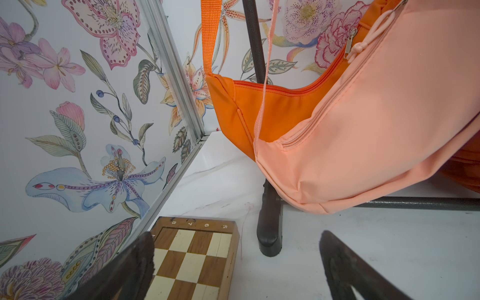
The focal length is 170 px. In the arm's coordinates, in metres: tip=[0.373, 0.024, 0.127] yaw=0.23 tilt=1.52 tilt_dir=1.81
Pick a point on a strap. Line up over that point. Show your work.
Strap: at (209, 35)
Going straight down, the gripper lands: below the image
Offset right in the image ≈ -0.011 m
Offset up in the image ≈ 0.160 m
Image right, in the arm's axes = (cos(yaw), sin(yaw)) = (cos(0.23), sin(0.23)) = (0.974, 0.228)
Image up, in the arm's axes = (-sin(yaw), cos(yaw)) = (-0.228, 0.974)
Move = offset right · image right + offset up · image up = -0.011 · (0.974, 0.228) + 0.160 · (-0.228, 0.974) = (-0.047, 0.153) m
Goal = tip + move = (0.373, 0.024) + (-0.047, 0.153) = (0.326, 0.177) m
Length of the move = √((-0.047)² + 0.153²) = 0.160 m
Already lined up (within 0.02 m)? 0.160 ≥ 0.02, so no
